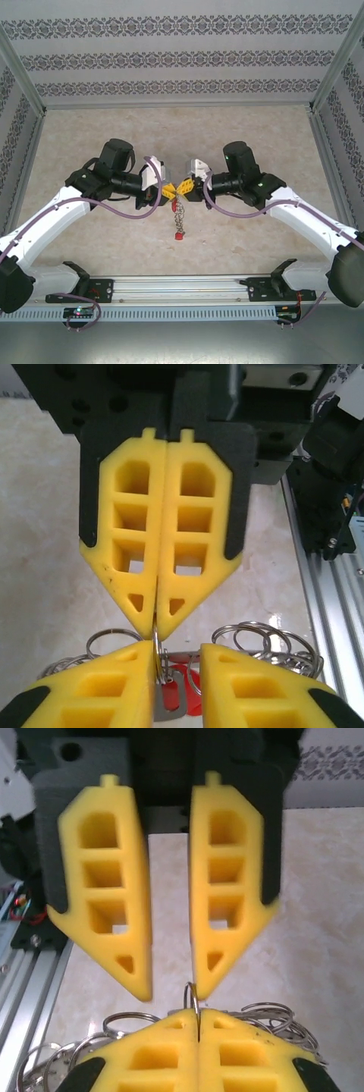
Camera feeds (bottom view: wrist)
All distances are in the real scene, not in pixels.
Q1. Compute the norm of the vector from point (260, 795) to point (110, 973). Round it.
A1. 7 cm

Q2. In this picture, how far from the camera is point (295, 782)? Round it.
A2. 65 cm

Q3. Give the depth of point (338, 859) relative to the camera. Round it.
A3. 51 cm

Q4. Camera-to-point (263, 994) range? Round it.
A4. 34 cm

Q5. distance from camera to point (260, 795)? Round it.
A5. 8 cm

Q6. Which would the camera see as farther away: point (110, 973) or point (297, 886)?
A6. Point (297, 886)

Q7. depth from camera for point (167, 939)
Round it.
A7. 41 cm

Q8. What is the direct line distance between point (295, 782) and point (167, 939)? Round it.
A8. 49 cm

